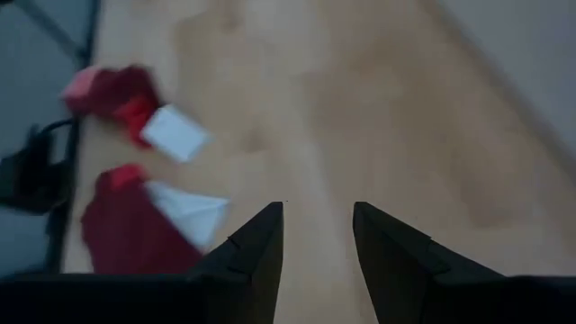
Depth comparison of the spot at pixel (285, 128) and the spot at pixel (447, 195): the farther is the spot at pixel (285, 128).
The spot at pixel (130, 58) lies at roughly 36.5 cm from the camera.
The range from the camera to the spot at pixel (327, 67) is 28.9 cm.
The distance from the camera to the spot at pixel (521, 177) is 21.0 cm.
